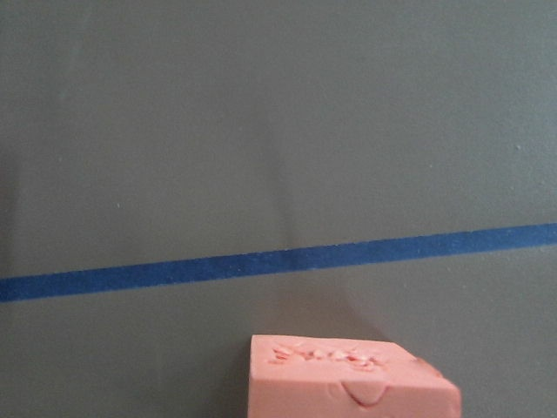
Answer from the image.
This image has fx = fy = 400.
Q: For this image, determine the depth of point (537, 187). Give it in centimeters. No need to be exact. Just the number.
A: 18
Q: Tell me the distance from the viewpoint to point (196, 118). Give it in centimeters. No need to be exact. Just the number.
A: 18
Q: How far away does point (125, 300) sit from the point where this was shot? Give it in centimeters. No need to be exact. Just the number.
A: 17
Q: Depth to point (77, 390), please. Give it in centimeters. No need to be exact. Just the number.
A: 16
